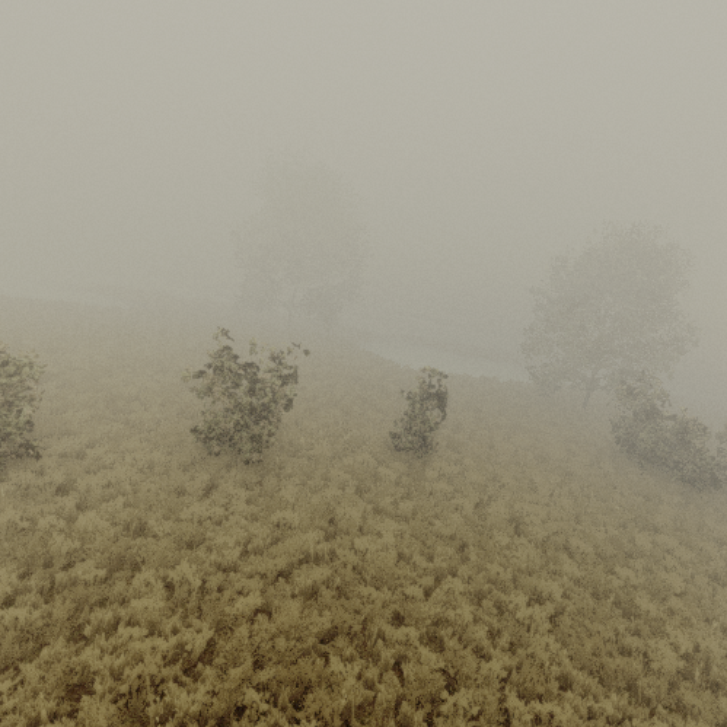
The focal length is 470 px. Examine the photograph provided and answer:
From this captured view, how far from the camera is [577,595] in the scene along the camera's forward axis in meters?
11.0

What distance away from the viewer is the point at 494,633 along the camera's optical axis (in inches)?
371

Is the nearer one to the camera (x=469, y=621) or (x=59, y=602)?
(x=59, y=602)

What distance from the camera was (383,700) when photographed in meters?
7.35

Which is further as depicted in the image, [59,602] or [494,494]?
[494,494]

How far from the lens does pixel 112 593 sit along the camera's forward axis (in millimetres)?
8586

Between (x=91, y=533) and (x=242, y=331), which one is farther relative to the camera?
(x=242, y=331)

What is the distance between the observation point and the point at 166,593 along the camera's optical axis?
8.49m

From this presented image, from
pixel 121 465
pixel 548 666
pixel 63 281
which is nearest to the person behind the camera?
pixel 548 666

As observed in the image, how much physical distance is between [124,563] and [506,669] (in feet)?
24.0

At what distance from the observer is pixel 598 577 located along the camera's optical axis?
11287 mm

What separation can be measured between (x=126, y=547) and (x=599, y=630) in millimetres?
9487

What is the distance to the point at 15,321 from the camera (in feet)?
88.3

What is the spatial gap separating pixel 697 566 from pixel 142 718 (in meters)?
13.9

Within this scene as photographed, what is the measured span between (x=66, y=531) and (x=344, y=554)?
17.8 ft

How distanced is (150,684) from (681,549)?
14409 millimetres

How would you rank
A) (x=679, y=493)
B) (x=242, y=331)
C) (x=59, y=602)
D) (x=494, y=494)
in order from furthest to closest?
(x=242, y=331), (x=679, y=493), (x=494, y=494), (x=59, y=602)

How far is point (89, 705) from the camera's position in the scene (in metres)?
6.14

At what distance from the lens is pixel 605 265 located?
108 feet

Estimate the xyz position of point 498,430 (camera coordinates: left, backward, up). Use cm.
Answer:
(-679, -2295, -323)
